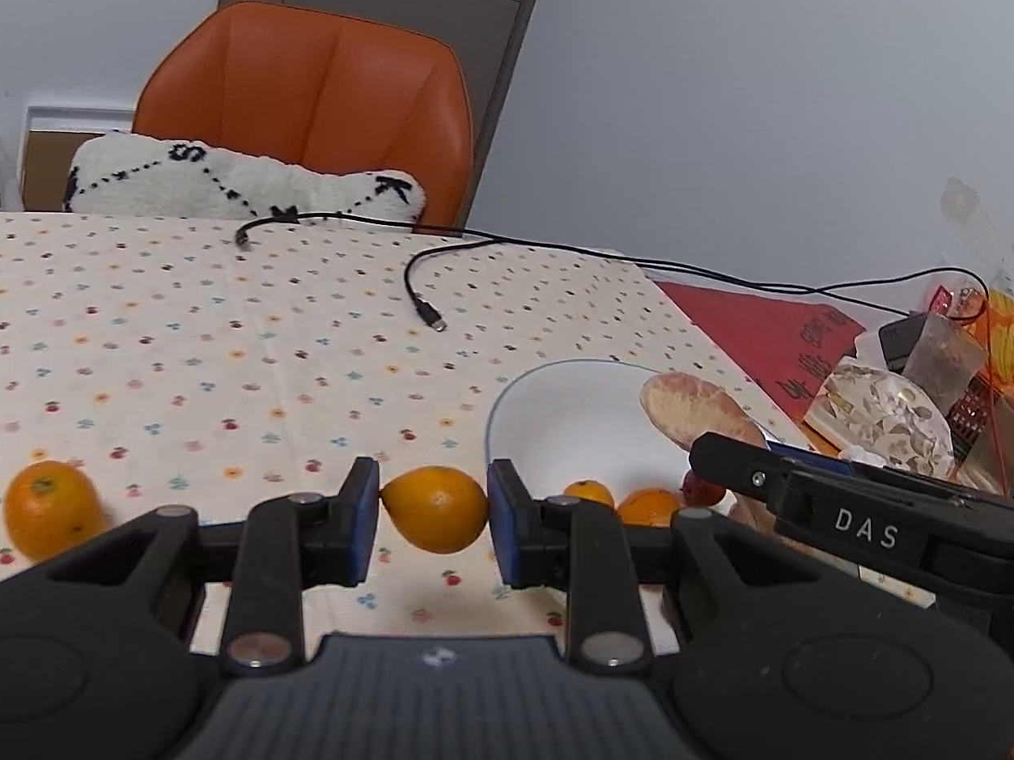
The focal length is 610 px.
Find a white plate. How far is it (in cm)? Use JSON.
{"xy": [557, 430], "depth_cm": 30.4}
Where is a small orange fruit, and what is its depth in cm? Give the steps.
Pixel: (435, 508)
Endpoints: (397, 530), (480, 487)
Apparent size = sqrt((480 - 397)^2 + (530 - 487)^2) = 93 px
Physical size: about 2.2 cm
Distance from the camera = focal length * physical size / apparent size = 610 * 2.2 / 93 = 14.4 cm
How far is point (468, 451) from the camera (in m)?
0.302
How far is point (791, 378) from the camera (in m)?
0.505
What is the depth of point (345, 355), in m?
0.347
